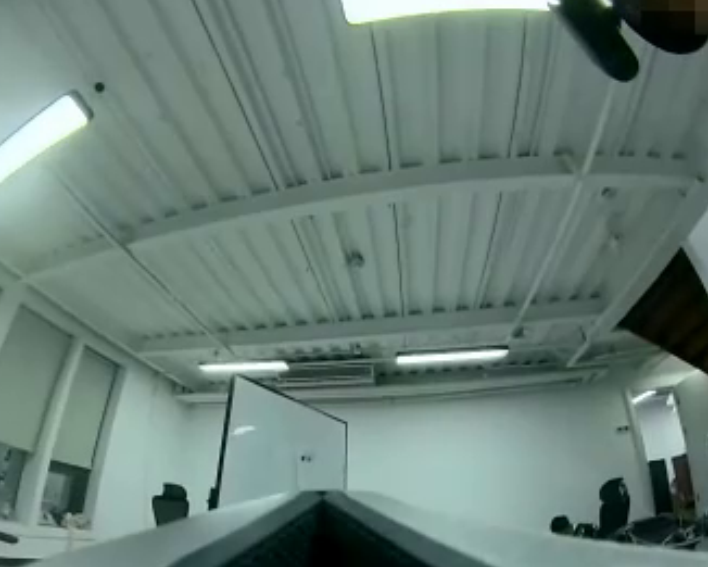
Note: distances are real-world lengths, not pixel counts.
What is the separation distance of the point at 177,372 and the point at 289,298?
7.772 ft

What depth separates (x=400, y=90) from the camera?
1551 millimetres

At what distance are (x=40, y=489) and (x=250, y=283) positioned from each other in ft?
9.512

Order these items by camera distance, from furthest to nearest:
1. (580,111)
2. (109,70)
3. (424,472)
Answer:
(424,472), (580,111), (109,70)

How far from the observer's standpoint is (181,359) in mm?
3808

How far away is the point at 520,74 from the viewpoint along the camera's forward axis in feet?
4.789

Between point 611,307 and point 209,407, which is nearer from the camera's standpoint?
point 611,307

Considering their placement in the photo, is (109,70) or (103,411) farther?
(103,411)

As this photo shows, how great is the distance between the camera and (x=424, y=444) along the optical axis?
145.68 inches

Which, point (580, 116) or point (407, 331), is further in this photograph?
point (407, 331)

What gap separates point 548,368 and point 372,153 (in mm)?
3590

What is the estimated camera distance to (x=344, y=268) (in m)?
2.664

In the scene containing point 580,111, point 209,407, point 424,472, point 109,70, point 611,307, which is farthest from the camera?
point 209,407

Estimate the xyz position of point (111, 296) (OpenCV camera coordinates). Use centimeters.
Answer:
(-245.6, 7.6, 282.2)

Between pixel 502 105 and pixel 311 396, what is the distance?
144.66 inches

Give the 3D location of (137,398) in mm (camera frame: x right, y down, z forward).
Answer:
(-2743, 1426, 3462)

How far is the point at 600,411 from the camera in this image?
3.639m

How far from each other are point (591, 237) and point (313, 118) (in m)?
2.245

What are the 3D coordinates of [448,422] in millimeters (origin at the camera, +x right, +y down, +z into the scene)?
(1212, 1708, 3824)

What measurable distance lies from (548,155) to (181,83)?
205.0 centimetres

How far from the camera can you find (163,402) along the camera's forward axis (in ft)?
12.732

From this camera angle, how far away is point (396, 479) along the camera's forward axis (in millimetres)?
3496

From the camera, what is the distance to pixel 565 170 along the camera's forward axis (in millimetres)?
1739
